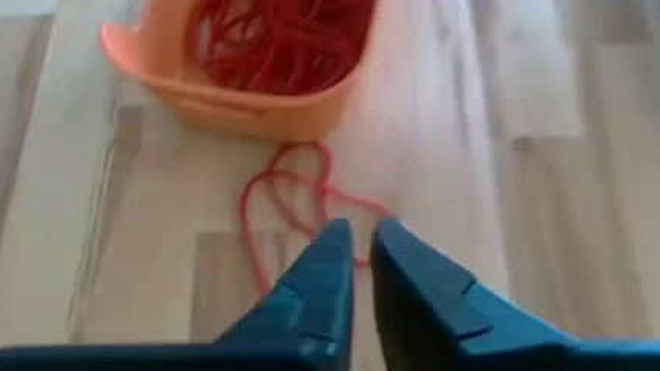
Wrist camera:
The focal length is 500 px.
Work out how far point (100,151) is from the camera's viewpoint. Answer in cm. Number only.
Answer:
23.1
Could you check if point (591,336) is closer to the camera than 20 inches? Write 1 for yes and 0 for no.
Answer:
1
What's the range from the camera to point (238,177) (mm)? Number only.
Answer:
226
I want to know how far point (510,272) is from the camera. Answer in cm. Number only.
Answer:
21.1
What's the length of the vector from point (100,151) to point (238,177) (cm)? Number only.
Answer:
6.8
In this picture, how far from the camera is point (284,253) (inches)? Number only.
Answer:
8.5
